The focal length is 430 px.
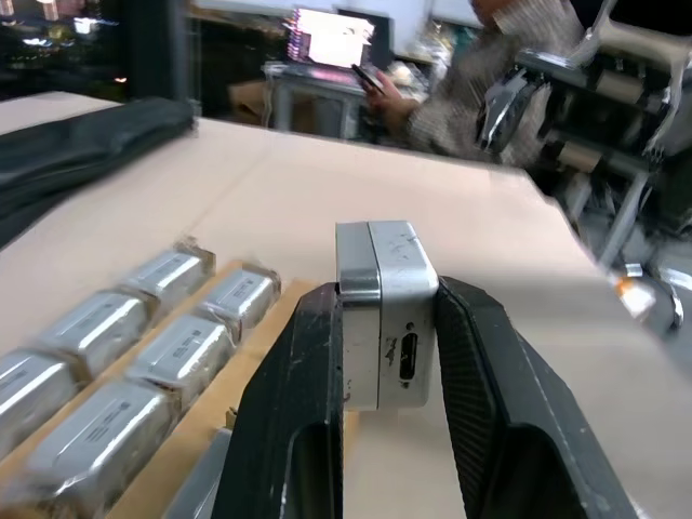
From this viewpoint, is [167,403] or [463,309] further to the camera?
[167,403]

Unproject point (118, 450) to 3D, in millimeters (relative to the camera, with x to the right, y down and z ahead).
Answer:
(-78, 63, 143)

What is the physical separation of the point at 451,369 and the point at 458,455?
0.050 feet

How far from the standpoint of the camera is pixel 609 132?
7.75 inches

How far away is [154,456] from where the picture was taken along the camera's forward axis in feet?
0.485

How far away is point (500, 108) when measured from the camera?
0.177 m

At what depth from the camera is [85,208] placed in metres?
0.377

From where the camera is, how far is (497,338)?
70 millimetres

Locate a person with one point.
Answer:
[476, 97]

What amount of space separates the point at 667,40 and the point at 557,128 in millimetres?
52

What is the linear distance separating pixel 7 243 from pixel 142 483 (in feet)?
0.855

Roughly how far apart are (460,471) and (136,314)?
18.1cm

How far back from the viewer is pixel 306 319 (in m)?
0.079

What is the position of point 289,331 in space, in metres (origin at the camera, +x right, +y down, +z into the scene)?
(-0.010, 0.012, 0.076)

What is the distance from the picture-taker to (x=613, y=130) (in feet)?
0.641

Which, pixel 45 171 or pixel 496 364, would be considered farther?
pixel 45 171

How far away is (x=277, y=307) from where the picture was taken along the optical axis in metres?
0.235

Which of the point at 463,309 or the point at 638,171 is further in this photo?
the point at 638,171
